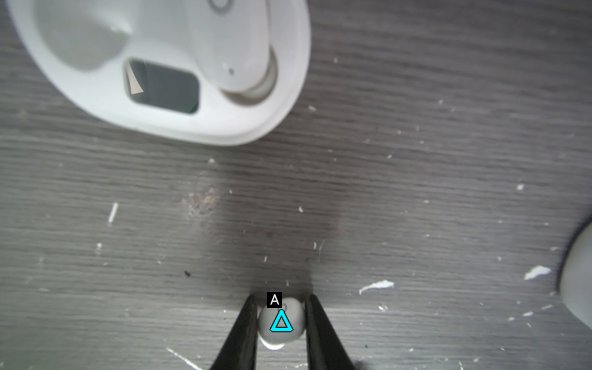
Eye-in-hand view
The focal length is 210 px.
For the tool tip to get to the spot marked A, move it 0.1 centimeters right, 0.1 centimeters down and 0.6 centimeters back.
